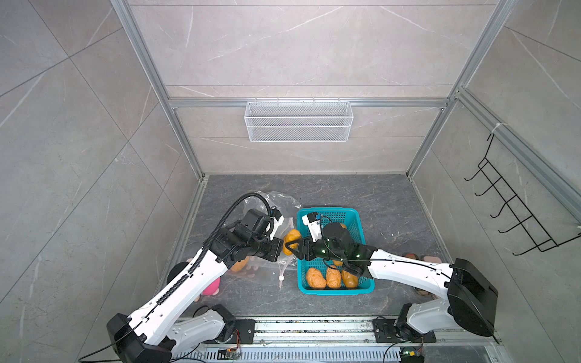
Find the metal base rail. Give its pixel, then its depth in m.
(275, 340), 0.743 m
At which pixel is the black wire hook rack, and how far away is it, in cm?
(488, 170), 78.8 cm
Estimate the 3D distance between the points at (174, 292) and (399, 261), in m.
0.497
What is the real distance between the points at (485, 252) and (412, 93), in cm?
67.1
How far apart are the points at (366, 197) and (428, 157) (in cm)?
38.6
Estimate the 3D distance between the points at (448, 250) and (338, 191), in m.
0.562
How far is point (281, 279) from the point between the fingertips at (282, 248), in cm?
10.0
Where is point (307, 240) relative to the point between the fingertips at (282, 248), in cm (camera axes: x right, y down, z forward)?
8.0, -3.7, -5.6
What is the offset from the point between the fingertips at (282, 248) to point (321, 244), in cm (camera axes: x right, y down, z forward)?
12.4, -2.5, -5.3
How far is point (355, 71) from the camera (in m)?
0.852
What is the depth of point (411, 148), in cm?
114.7
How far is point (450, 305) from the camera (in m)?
0.440
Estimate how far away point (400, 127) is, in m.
1.050
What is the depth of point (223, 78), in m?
0.874
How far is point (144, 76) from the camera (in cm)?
82.3
